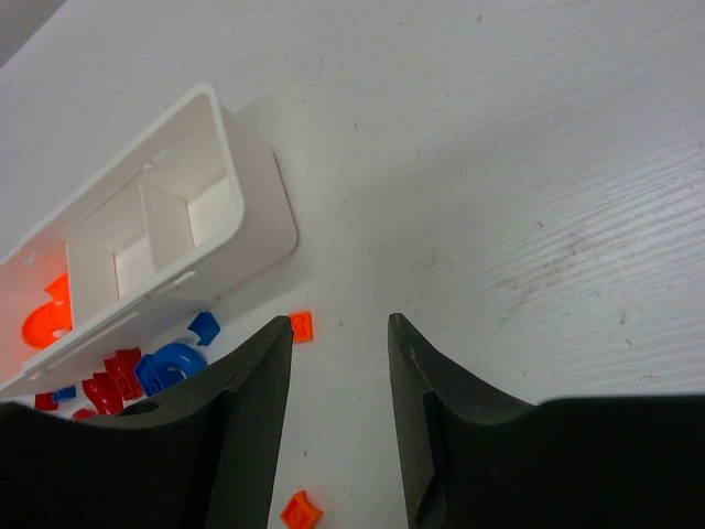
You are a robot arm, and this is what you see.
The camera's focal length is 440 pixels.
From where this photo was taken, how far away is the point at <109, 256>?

approximately 34.2 cm

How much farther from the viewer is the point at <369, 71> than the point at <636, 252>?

approximately 8.4 cm

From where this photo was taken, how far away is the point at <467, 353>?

approximately 20.5 cm

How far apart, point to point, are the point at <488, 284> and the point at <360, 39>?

approximately 17.4 cm

